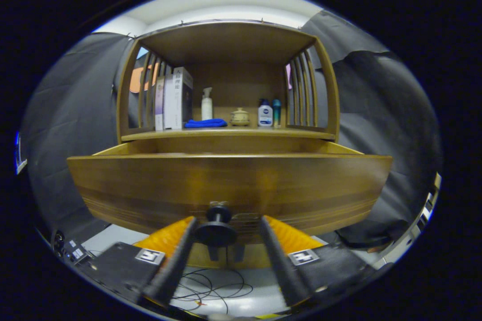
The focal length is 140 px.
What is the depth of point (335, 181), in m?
0.134
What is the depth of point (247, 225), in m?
0.152
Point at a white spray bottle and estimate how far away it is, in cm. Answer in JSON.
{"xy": [207, 104], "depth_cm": 53.5}
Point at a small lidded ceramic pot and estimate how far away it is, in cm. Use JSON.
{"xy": [239, 116], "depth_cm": 52.2}
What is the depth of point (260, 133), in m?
0.272
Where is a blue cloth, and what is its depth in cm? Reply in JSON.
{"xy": [206, 123], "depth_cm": 46.7}
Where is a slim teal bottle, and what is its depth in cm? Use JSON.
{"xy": [277, 113], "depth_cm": 56.8}
